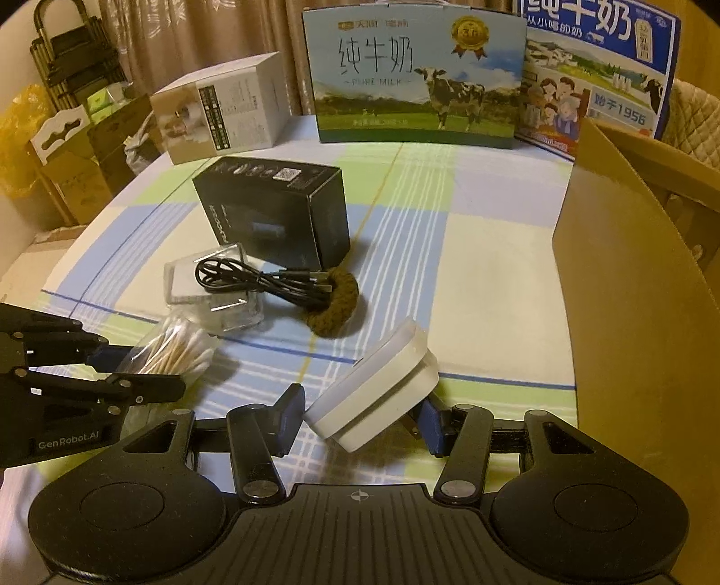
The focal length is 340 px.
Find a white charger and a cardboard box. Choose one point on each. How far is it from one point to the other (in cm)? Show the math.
White charger: pixel (396, 374), depth: about 11.8 cm
Cardboard box: pixel (636, 240), depth: about 12.3 cm
Gap in the image plane: about 13.7 cm
Depth gap = 12.3 - 11.8 = 0.5 cm
Distance = sqrt(gap in the image plane^2 + depth gap^2) = sqrt(13.7^2 + 0.5^2) = 13.7 cm
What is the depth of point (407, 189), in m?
0.34
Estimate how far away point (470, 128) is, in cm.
39.2
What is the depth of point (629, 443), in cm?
10.8
